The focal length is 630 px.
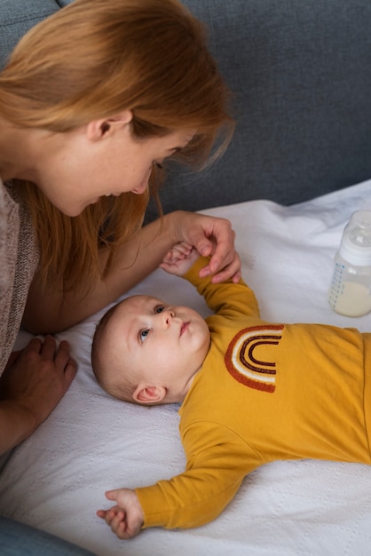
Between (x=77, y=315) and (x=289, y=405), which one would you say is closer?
(x=289, y=405)

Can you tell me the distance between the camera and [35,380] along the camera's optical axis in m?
1.22

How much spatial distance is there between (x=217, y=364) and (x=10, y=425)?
376 mm

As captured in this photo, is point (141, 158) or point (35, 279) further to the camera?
point (35, 279)

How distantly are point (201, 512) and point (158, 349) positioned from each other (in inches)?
11.3

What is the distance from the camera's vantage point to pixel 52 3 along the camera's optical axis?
1.31 meters

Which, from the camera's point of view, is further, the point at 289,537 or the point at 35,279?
the point at 35,279

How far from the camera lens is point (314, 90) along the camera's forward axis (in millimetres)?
1575

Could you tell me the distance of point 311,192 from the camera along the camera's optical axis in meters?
1.70

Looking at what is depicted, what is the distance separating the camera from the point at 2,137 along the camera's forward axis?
95cm

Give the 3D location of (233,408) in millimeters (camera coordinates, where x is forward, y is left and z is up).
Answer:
(1102, -84, -226)

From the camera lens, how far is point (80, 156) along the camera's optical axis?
0.95 metres

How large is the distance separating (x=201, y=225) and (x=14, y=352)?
47 cm

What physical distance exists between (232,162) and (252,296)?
39 centimetres

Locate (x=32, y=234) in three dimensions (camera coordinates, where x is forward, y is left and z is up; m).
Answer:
(1.15, 0.28, 0.08)

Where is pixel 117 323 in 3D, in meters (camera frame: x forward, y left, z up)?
(1.17, 0.12, -0.08)

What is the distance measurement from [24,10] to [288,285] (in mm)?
810

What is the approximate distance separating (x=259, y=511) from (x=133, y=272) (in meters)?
0.57

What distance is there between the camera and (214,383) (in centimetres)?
113

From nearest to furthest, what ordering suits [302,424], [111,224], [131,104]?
[131,104] < [302,424] < [111,224]

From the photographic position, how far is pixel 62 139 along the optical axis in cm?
93

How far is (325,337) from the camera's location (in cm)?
116

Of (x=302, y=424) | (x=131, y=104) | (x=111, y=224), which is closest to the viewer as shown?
(x=131, y=104)
